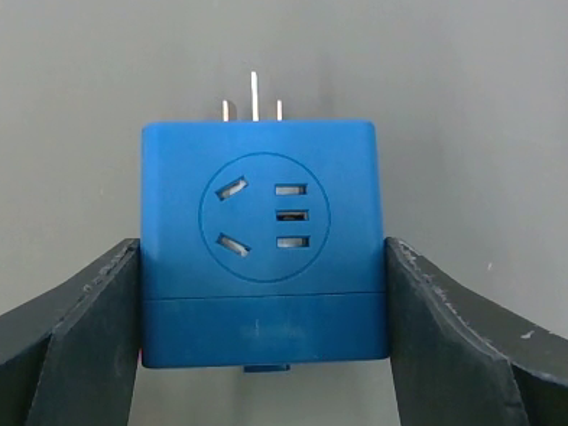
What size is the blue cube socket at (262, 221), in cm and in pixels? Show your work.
True span ≈ 5.7 cm
Endpoints: (262, 121), (264, 368)
Span in the image = sqrt((264 - 262)^2 + (368 - 121)^2) = 247 px
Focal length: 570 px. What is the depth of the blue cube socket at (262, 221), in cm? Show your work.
Distance = focal length * true span / span in the image = 570 * 5.7 / 247 = 13.2 cm
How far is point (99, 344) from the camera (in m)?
0.10
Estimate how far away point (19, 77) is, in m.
0.22
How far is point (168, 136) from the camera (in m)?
0.14
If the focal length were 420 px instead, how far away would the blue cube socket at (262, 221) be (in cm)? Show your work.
Distance = focal length * true span / span in the image = 420 * 5.7 / 247 = 9.7 cm
